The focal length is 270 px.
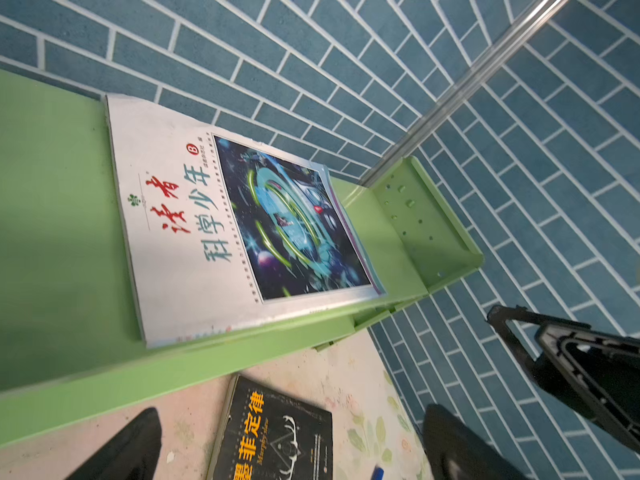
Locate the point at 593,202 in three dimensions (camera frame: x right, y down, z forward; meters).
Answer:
(0.483, -0.059, 0.544)

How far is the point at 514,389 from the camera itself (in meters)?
0.594

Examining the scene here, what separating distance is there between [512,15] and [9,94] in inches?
30.55

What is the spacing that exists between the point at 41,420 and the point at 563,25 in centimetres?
93.3

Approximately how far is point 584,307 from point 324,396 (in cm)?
50.8

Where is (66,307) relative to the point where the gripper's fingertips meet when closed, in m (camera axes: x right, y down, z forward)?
(-0.117, -0.028, 0.031)

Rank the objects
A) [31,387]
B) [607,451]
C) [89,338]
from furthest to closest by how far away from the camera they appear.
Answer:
[607,451] > [89,338] > [31,387]

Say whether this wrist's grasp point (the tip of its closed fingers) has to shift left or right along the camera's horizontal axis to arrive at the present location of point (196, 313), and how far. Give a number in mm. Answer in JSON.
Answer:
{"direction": "left", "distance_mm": 66}

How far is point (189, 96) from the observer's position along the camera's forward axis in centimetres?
40.7

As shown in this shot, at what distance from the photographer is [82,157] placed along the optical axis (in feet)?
0.560

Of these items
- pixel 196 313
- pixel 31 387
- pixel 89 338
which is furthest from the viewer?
pixel 196 313

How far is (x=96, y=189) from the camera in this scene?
0.165m

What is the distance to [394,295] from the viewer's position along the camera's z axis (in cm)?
35.1

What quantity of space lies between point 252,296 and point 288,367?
14.70 inches

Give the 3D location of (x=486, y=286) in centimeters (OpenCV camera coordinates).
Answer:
(36.8, 10.2, 64.0)

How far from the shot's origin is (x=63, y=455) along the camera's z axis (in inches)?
9.81

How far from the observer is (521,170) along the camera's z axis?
614mm

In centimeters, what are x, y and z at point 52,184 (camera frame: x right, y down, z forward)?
(-16.3, -3.2, 14.9)

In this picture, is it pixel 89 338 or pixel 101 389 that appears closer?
pixel 89 338

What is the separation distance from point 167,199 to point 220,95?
12.11 inches

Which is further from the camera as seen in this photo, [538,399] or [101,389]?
[538,399]

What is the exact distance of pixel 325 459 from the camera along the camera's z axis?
441 mm

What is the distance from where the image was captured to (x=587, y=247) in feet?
1.781

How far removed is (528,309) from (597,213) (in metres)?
0.196

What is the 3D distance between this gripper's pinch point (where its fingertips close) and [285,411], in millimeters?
413

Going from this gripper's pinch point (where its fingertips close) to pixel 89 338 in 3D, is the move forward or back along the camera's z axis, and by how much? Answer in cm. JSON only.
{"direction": "forward", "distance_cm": 2.9}
